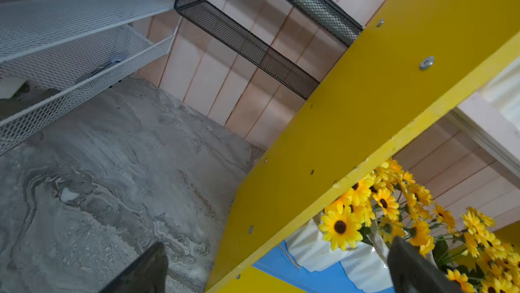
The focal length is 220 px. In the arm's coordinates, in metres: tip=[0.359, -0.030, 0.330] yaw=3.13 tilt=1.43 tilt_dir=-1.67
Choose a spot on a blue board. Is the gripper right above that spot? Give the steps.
Blue board: pixel (328, 284)
Going straight down, the gripper lands: below the picture
Error right in the picture ≈ 0.191 m
Error up in the picture ≈ 0.075 m
Picture right, in the arm's axes = (cos(yaw), sin(yaw)) = (cos(3.13), sin(3.13)) = (-1.000, 0.012)
Picture up, in the arm's axes = (-sin(yaw), cos(yaw)) = (-0.012, -1.000)
Move = error right × picture right + error up × picture up = 0.191 × (-1.000, 0.012) + 0.075 × (-0.012, -1.000) = (-0.192, -0.073) m
New position = tip + move = (0.359, -0.030) + (-0.192, -0.073) = (0.167, -0.103) m
Distance to move = √((-0.192)² + (-0.073)²) = 0.205 m
Lined up (within 0.02 m)? 0.205 ≥ 0.02, so no
